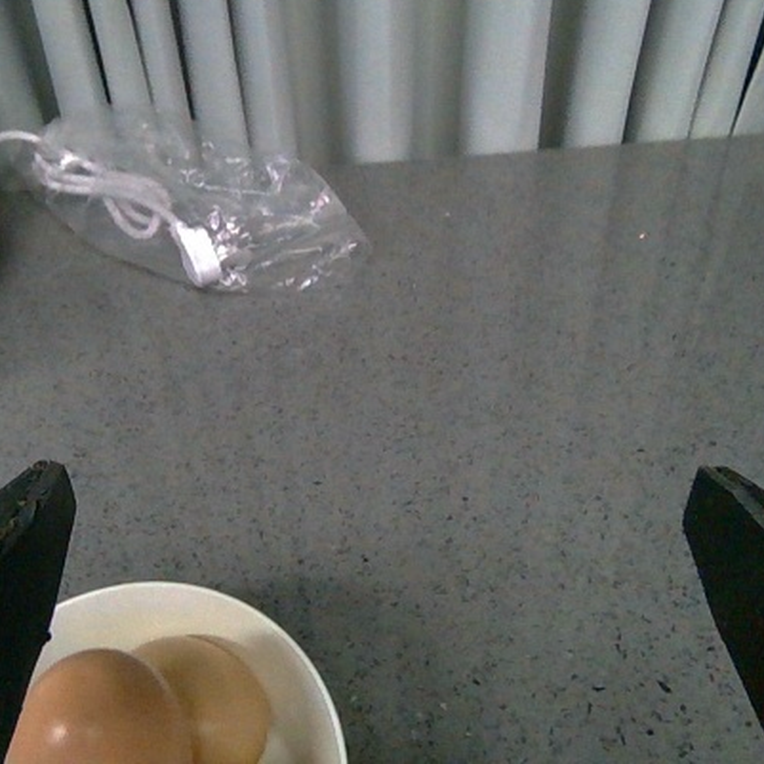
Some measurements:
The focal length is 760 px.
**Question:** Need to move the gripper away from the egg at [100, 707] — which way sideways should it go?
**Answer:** right

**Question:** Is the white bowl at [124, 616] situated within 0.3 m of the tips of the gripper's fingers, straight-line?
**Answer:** yes

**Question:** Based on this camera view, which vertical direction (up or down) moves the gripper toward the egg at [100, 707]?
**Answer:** down

